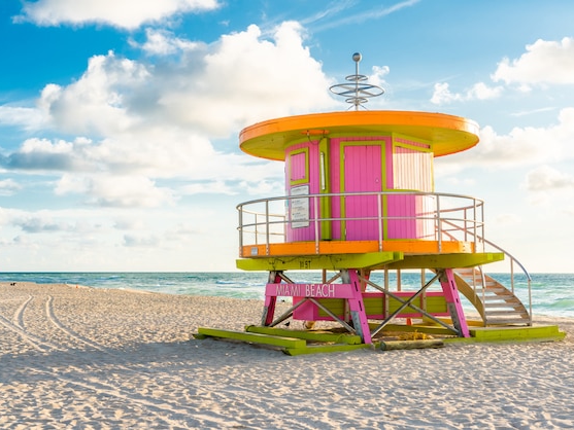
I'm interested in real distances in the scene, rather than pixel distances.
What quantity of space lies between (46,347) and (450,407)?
8743 mm

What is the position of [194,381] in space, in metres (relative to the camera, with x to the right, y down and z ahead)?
(-1.29, 2.31, 9.42)

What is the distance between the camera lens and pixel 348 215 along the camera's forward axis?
12725 millimetres

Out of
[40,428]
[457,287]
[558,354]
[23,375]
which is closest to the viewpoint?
[40,428]

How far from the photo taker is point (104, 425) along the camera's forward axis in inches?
272

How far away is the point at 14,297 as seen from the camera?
3437cm

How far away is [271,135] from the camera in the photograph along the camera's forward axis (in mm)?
13311

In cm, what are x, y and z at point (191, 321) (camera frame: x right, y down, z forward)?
(-280, 312, 1986)

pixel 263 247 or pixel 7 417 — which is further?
pixel 263 247

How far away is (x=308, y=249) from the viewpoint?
12.3m

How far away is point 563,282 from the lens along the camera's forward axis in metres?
76.7

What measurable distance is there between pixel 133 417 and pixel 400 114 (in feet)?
24.7

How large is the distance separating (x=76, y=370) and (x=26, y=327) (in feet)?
26.4

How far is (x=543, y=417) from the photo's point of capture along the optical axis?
7.10m

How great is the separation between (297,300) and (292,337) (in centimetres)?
144

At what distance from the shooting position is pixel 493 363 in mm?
10752

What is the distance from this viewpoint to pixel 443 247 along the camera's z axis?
12.4 meters

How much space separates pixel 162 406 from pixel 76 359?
445 cm

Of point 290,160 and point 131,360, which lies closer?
point 131,360

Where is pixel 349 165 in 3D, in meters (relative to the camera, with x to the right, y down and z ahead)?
(1.18, -0.94, 12.80)

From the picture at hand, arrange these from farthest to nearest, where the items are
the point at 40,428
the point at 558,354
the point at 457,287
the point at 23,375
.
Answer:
1. the point at 457,287
2. the point at 558,354
3. the point at 23,375
4. the point at 40,428

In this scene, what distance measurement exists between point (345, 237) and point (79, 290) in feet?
125

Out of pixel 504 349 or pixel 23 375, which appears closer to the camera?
pixel 23 375
